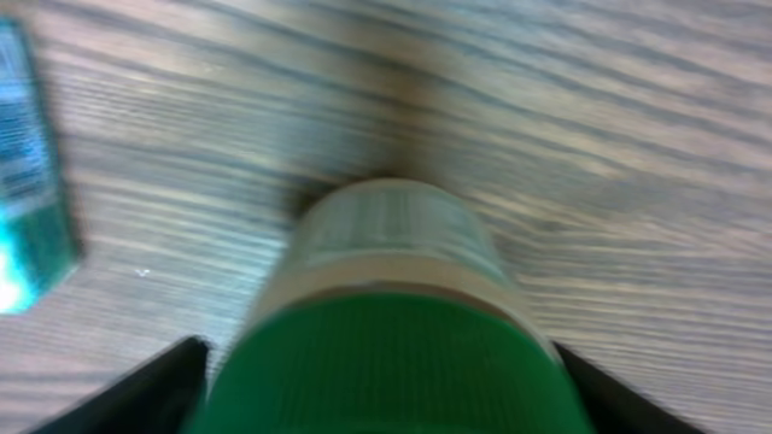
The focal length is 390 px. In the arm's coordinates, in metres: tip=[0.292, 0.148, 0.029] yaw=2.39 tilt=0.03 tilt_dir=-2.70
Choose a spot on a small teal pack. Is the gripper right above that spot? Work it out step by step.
Small teal pack: at (39, 248)
Where the gripper would land: (381, 277)
Gap right in the picture ≈ -0.097 m
Gap up in the picture ≈ 0.017 m
Picture right, in the arm's axes = (cos(yaw), sin(yaw)) = (cos(2.39), sin(2.39)) = (-0.731, 0.683)
Picture up, in the arm's axes = (-sin(yaw), cos(yaw)) = (-0.683, -0.731)
Move = gap right × picture right + gap up × picture up = -0.097 × (-0.731, 0.683) + 0.017 × (-0.683, -0.731) = (0.059, -0.079) m
Target = tip + move = (0.292, 0.148) + (0.059, -0.079) = (0.351, 0.069) m
Length of the move = √(0.059² + (-0.079)²) = 0.099 m
Lined up (within 0.02 m)? 0.099 ≥ 0.02, so no
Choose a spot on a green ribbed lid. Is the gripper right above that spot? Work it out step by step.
Green ribbed lid: at (368, 362)
Where the gripper would land: (381, 277)
Gap right in the picture ≈ -0.002 m
Gap up in the picture ≈ 0.028 m (measured parallel to the ground, though from here the point appears below the landing spot)
Picture right, in the arm's axes = (cos(yaw), sin(yaw)) = (cos(2.39), sin(2.39)) = (-0.731, 0.683)
Picture up, in the arm's axes = (-sin(yaw), cos(yaw)) = (-0.683, -0.731)
Move = gap right × picture right + gap up × picture up = -0.002 × (-0.731, 0.683) + 0.028 × (-0.683, -0.731) = (-0.018, -0.022) m
Target = tip + move = (0.292, 0.148) + (-0.018, -0.022) = (0.274, 0.126) m
Length of the move = √((-0.018)² + (-0.022)²) = 0.028 m
Lined up (within 0.02 m)? 0.028 ≥ 0.02, so no
